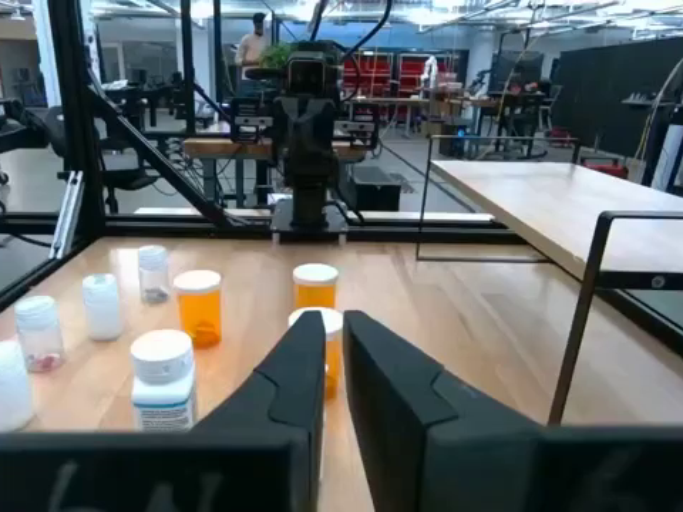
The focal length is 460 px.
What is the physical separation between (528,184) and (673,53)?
12.002 ft

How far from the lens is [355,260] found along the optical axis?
0.694 meters

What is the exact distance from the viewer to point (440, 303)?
57.3 centimetres

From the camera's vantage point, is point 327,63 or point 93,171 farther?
point 93,171

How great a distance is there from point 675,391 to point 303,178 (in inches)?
20.37

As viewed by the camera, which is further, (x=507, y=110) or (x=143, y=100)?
(x=507, y=110)

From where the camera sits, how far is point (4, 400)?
1.006 feet

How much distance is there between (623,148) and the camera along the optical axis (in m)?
3.510

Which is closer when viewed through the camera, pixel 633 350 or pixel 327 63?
pixel 633 350

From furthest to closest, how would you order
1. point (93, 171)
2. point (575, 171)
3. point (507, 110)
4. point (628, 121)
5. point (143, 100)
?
point (507, 110), point (628, 121), point (143, 100), point (93, 171), point (575, 171)

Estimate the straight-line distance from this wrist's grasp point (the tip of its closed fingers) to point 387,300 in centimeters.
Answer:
46.7

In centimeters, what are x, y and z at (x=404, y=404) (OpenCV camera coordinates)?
(0.9, 2.2, 7.1)

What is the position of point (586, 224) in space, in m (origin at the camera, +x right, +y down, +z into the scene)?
(0.186, -0.024, 0.370)

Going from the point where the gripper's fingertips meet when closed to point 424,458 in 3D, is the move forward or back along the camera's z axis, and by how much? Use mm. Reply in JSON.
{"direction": "back", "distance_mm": 44}

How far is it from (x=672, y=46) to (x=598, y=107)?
574 millimetres

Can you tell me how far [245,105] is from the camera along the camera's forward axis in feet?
1.930

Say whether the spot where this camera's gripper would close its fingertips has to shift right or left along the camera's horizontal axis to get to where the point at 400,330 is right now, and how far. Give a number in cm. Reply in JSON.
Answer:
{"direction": "right", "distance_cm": 6.2}

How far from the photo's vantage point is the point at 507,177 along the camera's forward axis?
55.2cm

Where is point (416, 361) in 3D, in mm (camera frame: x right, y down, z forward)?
(13, 18, 81)

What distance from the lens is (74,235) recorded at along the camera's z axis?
70.9 centimetres

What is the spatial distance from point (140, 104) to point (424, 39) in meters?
2.974

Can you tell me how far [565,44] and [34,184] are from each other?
4608 mm

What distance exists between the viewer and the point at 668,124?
3136 millimetres

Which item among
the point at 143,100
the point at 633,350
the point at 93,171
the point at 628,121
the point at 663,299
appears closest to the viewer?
the point at 633,350

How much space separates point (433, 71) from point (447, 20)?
19.88 inches

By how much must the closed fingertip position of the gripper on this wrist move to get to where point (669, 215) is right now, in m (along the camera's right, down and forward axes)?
(0.183, -0.041, 0.165)

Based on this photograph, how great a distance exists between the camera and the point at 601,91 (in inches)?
147.71
